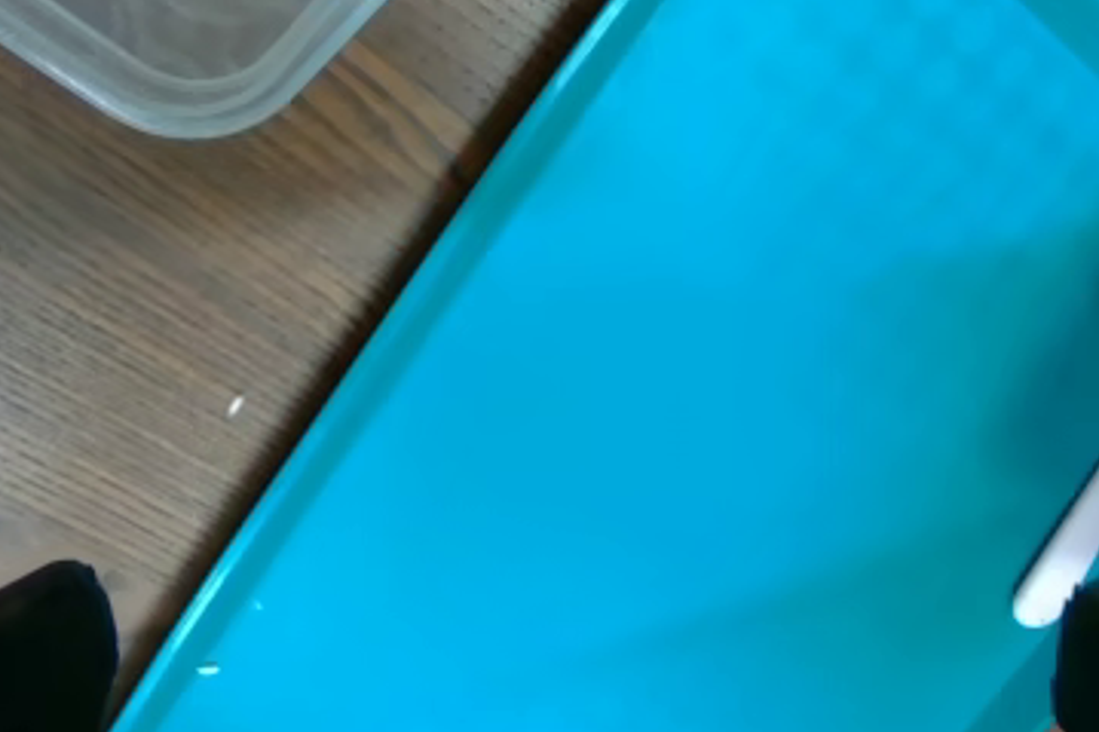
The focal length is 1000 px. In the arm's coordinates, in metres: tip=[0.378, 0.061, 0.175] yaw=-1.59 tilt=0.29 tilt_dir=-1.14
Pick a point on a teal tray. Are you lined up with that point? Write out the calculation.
Teal tray: at (616, 574)
Going straight down, the gripper lands at: (405, 174)
Error right in the picture: about 0.061 m
Error up in the picture: about -0.136 m
Picture right, in the arm's axes = (cos(yaw), sin(yaw)) = (cos(-1.59), sin(-1.59)) = (-0.019, -1.000)
Picture up, in the arm's axes = (-sin(yaw), cos(yaw)) = (1.000, -0.019)
Move = error right * picture right + error up * picture up = 0.061 * (-0.019, -1.000) + (-0.136) * (1.000, -0.019) = (-0.137, -0.058) m
Target = tip + move = (0.378, 0.061) + (-0.137, -0.058) = (0.241, 0.003) m
Distance to move = sqrt((-0.137)^2 + (-0.058)^2) = 0.149 m
Lined up (within 0.02 m)? 0.149 >= 0.02, so no
